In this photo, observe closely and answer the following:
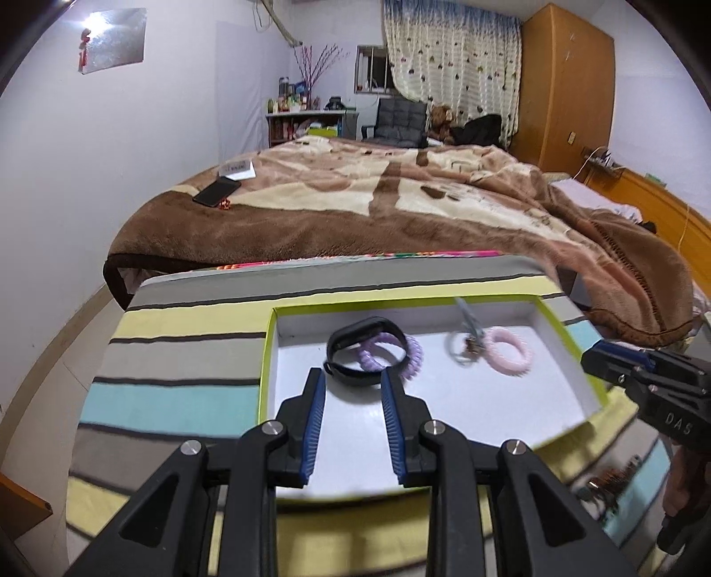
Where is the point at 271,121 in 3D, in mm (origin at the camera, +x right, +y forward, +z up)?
(-720, 1988, 1654)

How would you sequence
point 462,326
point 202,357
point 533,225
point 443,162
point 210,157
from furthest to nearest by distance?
1. point 210,157
2. point 443,162
3. point 533,225
4. point 462,326
5. point 202,357

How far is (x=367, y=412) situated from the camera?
0.611 ft

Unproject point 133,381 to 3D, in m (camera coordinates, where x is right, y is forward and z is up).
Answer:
(-0.196, 0.181, -0.069)

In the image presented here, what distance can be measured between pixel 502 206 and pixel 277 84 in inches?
93.15

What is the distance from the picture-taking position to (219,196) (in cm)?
64.0

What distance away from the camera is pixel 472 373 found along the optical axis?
21.3 centimetres

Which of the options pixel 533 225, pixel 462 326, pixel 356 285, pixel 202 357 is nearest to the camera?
pixel 202 357

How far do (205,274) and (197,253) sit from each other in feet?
0.84

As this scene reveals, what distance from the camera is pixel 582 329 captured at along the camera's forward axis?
25.5 cm

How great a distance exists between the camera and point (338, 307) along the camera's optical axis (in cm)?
23.1

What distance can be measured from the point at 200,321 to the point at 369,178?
707 mm

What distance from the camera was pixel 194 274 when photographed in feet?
0.99

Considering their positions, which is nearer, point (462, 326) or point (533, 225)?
point (462, 326)

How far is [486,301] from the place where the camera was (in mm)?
250

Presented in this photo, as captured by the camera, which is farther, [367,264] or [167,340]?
[367,264]

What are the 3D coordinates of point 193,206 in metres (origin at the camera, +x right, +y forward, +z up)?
(-0.406, 0.583, 0.253)

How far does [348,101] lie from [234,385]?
107.41 inches

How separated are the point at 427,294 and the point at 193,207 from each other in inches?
24.15

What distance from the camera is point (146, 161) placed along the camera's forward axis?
99.7 cm

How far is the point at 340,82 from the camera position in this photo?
1.95m

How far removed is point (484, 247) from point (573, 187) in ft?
4.24

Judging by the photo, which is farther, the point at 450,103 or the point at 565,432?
the point at 450,103
